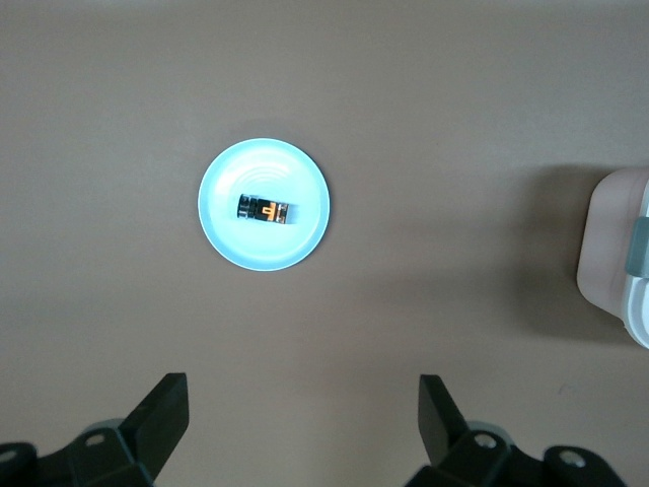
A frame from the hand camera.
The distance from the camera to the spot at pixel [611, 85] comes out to 21.2 in.
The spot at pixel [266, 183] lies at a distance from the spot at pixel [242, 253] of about 4.2 in.
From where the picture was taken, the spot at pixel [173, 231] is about 22.7 in away.
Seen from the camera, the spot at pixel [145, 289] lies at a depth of 23.2 in.
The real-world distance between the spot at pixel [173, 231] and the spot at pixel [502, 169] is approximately 19.0 in.
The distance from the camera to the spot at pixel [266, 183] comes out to 22.0 in.
